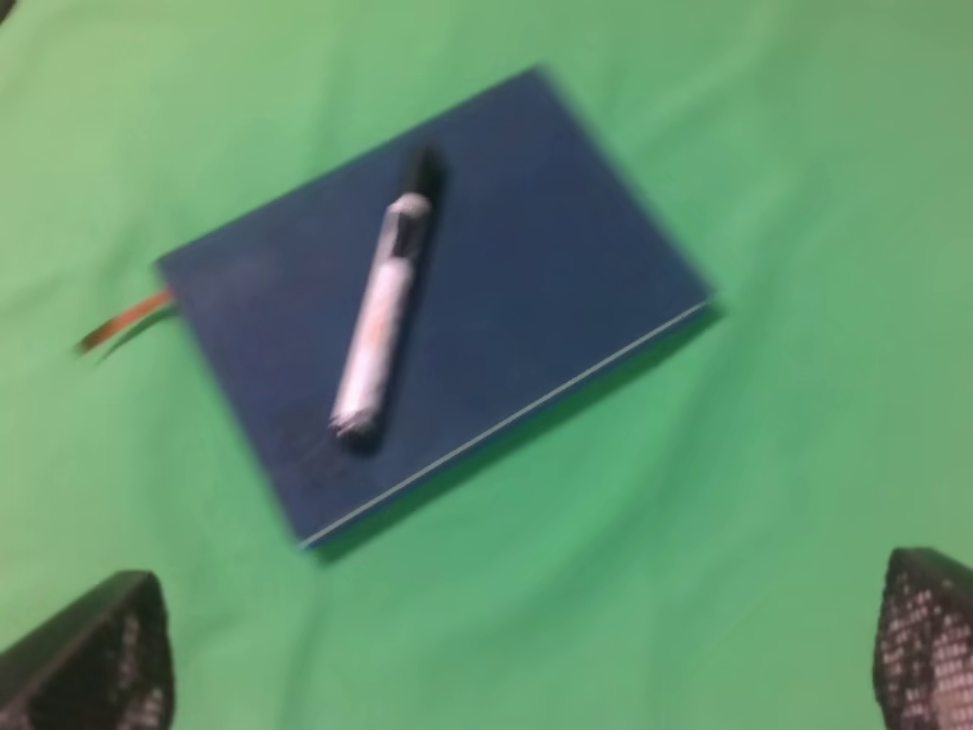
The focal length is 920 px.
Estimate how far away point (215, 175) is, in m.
0.467
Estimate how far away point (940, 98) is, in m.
0.478
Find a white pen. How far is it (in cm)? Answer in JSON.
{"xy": [359, 402], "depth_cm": 38.7}
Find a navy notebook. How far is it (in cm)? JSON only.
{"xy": [552, 280], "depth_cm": 42.7}
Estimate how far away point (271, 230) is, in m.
0.441
